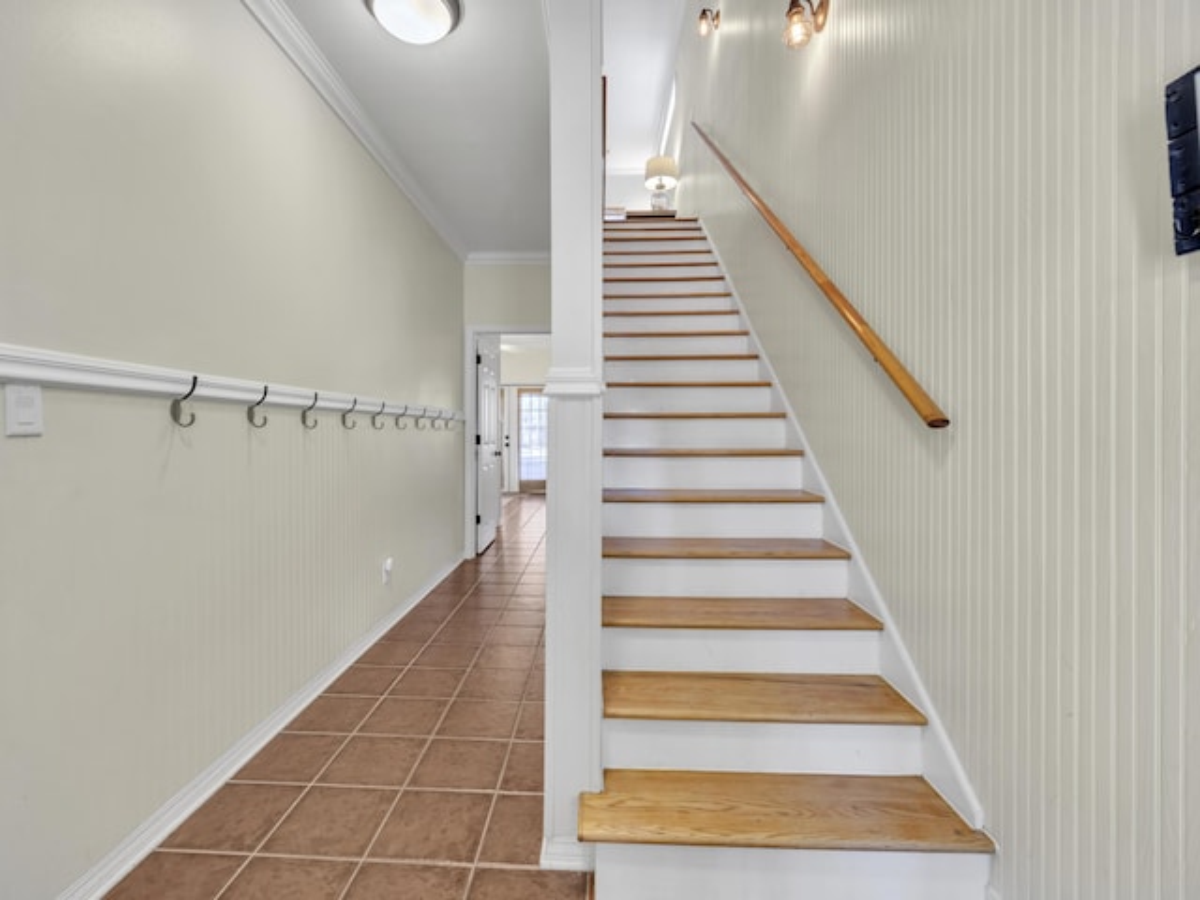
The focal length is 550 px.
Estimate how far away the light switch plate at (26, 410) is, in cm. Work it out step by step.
Edge pixels: (23, 384), (23, 437)
Physical span ≈ 11.2 cm
Span in pixels = 437 - 384 = 53 px
Depth = focal length × physical span / span in pixels = 550 × 11.2 / 53 = 116.2 cm
